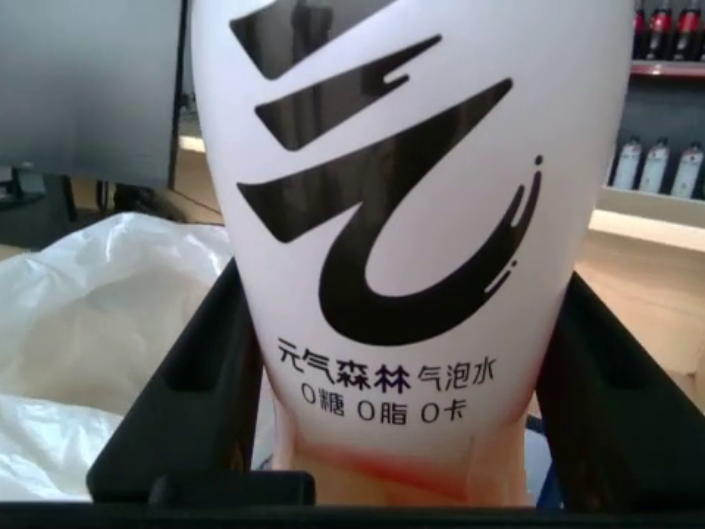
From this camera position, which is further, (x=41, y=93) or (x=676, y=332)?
(x=41, y=93)

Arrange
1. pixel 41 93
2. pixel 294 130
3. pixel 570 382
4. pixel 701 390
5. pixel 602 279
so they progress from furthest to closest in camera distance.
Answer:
pixel 41 93, pixel 602 279, pixel 701 390, pixel 570 382, pixel 294 130

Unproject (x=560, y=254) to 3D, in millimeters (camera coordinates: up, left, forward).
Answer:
(1, -33, 74)

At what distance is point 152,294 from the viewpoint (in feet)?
1.48

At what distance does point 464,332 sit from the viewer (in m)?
0.07

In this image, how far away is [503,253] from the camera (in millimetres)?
68

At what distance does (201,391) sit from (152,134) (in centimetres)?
71.8

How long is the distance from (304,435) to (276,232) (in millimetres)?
42

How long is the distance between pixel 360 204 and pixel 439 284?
0.054 ft

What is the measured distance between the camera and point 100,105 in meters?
0.73

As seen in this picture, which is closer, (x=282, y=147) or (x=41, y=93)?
(x=282, y=147)

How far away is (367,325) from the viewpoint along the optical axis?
0.237ft

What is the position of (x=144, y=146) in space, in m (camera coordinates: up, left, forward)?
(0.177, 0.311, 0.716)

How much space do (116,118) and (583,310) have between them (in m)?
0.78

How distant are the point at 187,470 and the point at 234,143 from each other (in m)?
0.04

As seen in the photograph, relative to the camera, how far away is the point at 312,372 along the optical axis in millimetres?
81

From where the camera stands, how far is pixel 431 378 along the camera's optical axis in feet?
0.25

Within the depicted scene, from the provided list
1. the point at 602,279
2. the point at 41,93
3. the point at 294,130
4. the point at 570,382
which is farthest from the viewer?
the point at 41,93

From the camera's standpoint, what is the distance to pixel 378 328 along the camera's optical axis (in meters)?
0.07

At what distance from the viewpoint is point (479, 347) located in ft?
0.25

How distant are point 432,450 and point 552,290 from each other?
0.115 ft

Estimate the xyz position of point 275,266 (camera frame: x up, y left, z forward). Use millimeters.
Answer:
(0, 12, 74)
